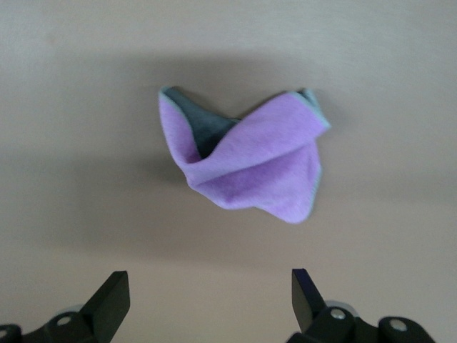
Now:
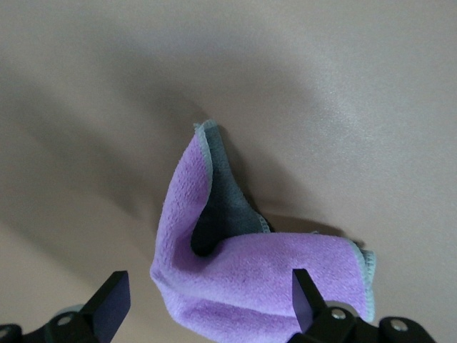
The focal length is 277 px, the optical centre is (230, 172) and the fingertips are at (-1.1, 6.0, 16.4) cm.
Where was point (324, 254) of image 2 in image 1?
[275, 109]
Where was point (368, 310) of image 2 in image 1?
[322, 120]
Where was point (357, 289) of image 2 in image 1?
[306, 113]
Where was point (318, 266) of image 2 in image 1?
[274, 117]
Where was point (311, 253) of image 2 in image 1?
[267, 113]
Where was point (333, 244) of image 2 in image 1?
[278, 100]
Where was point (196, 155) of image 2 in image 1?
[166, 106]
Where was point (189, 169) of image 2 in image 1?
[167, 115]
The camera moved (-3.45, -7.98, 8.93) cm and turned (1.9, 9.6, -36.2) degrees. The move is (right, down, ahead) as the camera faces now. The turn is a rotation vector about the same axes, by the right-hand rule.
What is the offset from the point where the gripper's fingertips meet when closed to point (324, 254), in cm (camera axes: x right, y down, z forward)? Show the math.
Match in image 1: (275, 109)
Lens distortion: small
Without the rotation = (275, 109) rotated by (-1.9, -9.6, 36.2) degrees = (256, 143)
Parallax in y = 143 − 254 = -111 px
Pixels from centre = 143 − 172 = -29 px
Depth = (focal length × move down − pixels from centre × move ahead) ÷ parallax = (277 × (-7.98) − (-29) × 8.93) ÷ (-111) = (-2210.46 − (-258.97)) ÷ (-111) = -1951.49 ÷ (-111) = 17.6 cm
Right of the camera = (x − centre x) × depth ÷ focal length = (324 − 230) × 17.6 ÷ 277 = 6.0 cm
Down from the camera = (y − centre y) × depth ÷ focal length = (254 − 172) × 17.6 ÷ 277 = 5.2 cm
Offset = (right, down, depth) − fingertips = (6.0, 5.2, 17.6) − (-1.1, 6.0, 16.4) = (7.1, -0.8, 1.2) cm
Would the fingertips close on that exact spot? no
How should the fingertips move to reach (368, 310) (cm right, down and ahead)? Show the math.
Match in image 1: (322, 120)
Lens distortion: small
Without the rotation = (322, 120) rotated by (-1.9, -9.6, 36.2) degrees = (285, 178)
Parallax in y = 178 − 310 = -132 px
Pixels from centre = 178 − 172 = 6 px
Depth = (focal length × move down − pixels from centre × move ahead) ÷ parallax = (277 × (-7.98) − 6 × 8.93) ÷ (-132) = (-2210.46 − 53.58) ÷ (-132) = -2264.04 ÷ (-132) = 17.2 cm
Right of the camera ≈ 8.8 cm
Down from the camera ≈ 8.7 cm
Offset = (right, down, depth) − fingertips = (8.8, 8.7, 17.2) − (-1.1, 6.0, 16.4) = (9.9, 2.7, 0.8) cm
Would the fingertips close on that exact spot? no
